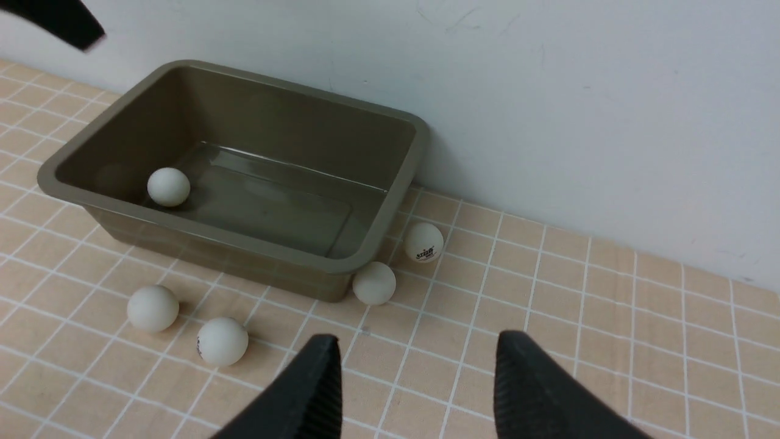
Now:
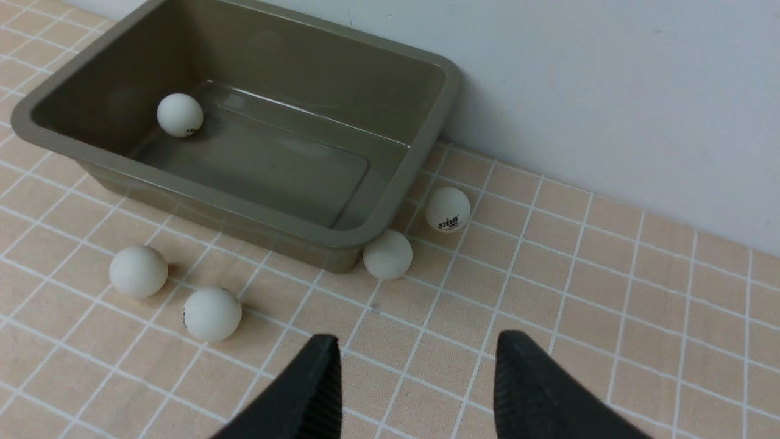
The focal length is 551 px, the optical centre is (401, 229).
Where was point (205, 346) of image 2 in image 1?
[215, 372]
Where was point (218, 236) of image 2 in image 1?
[221, 276]
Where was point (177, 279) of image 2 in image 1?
[186, 315]
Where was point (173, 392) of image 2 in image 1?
[189, 414]
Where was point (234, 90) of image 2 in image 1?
[226, 149]
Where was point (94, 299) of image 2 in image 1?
[111, 336]
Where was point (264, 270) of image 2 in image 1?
[264, 303]
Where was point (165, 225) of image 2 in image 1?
[171, 268]
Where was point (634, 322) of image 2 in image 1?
[589, 330]
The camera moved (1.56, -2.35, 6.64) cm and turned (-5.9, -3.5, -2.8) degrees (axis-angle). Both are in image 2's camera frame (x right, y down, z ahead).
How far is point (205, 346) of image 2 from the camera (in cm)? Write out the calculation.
Same point in image 1: (215, 372)
Lens distortion: small
With the camera's turn undone = (215, 372) rotated by (5.9, 3.5, 2.8) degrees = (250, 303)
Shift in x = 250 - 205 = 45 px
Pixels from centre = 250 - 401 = -151 px
Depth = (focal length · move right - pixels from centre · move ahead) / shift = (551 · 1.56 - (-151) · 6.64) / 45 = (859.56 - (-1002.64)) / 45 = 1862.2 / 45 = 41.4 cm
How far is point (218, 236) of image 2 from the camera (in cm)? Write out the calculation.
Same point in image 1: (221, 276)
Lens distortion: small
With the camera's turn undone = (221, 276) rotated by (5.9, 3.5, 2.8) degrees = (257, 211)
Shift in x = 257 - 218 = 39 px
Pixels from centre = 257 - 401 = -144 px
Depth = (focal length · move right - pixels from centre · move ahead) / shift = (551 · 1.56 - (-144) · 6.64) / 39 = (859.56 - (-956.16)) / 39 = 1815.72 / 39 = 46.6 cm
